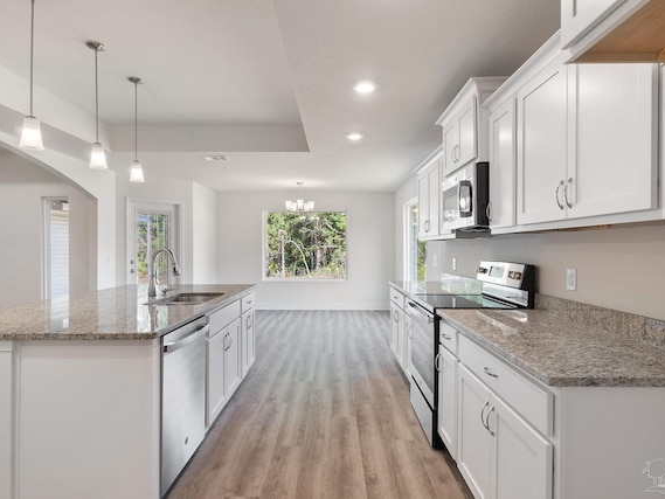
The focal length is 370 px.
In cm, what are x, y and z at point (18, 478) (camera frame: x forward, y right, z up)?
(171, -144, -105)

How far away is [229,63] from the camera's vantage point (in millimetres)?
2881

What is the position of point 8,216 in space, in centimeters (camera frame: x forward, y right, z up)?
(546, -474, 48)

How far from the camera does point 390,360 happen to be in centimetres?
419

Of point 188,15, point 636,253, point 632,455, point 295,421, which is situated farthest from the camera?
point 295,421

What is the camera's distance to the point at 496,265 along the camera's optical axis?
2.72 metres

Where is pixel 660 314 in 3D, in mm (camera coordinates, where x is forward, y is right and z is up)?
(1409, 1251, -249)

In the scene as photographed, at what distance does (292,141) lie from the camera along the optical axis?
4.39 m

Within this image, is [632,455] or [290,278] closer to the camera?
[632,455]

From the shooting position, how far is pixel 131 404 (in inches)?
67.3

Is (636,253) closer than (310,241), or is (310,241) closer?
(636,253)

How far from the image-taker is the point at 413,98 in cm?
278

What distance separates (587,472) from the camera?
1079 millimetres

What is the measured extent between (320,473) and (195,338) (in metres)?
1.05

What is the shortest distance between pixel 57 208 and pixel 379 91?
547cm

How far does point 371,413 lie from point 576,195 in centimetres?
216

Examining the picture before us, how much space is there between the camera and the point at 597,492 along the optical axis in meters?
1.08

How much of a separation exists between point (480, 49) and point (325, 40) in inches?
35.0

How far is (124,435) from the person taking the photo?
1.70 m

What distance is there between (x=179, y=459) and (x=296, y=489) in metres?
0.64

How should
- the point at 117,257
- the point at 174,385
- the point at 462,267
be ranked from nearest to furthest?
the point at 174,385, the point at 462,267, the point at 117,257

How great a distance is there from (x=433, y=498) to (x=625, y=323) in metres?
1.25

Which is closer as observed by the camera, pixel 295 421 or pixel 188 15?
pixel 188 15
